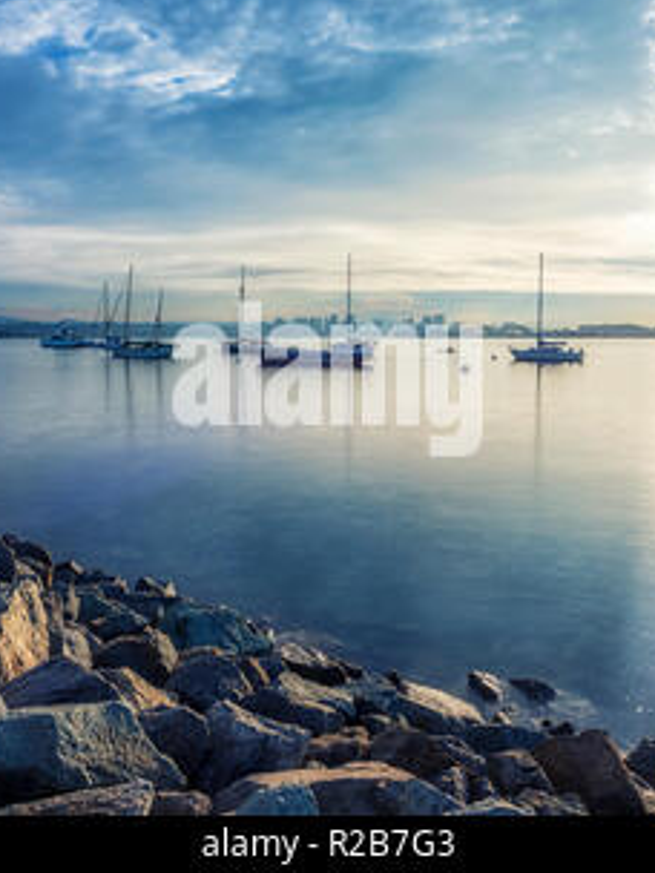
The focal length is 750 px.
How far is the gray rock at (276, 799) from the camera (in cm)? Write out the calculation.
Endpoints: (233, 810), (319, 810)
Physical span ≈ 39.4 cm
Span in the image = 319 - 233 = 86 px
Distance = focal length · physical span / span in the image = 750 · 39.4 / 86 = 343.6 cm
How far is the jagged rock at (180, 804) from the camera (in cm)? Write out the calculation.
Endpoints: (152, 804), (212, 804)
Physical span ≈ 28.8 cm
Span in the image = 212 - 152 = 60 px
Distance = focal length · physical span / span in the image = 750 · 28.8 / 60 = 360.0 cm
